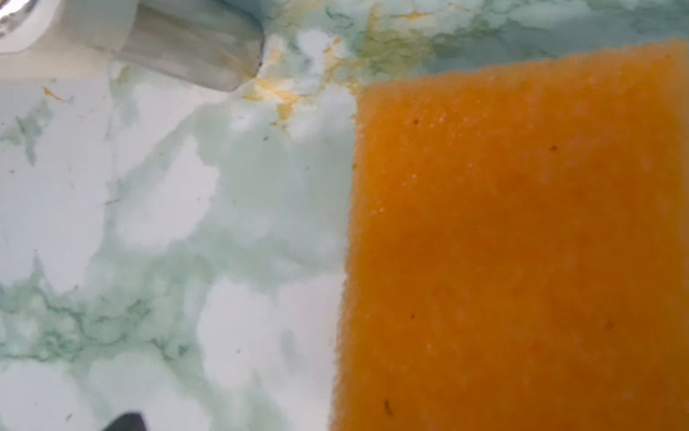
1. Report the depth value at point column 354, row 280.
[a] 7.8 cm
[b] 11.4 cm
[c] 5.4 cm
[b]
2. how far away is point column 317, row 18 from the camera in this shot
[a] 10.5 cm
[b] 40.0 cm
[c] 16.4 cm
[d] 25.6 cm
[c]
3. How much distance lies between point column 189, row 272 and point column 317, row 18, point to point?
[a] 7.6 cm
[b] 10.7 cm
[a]
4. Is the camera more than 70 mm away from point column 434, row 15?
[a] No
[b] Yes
[b]
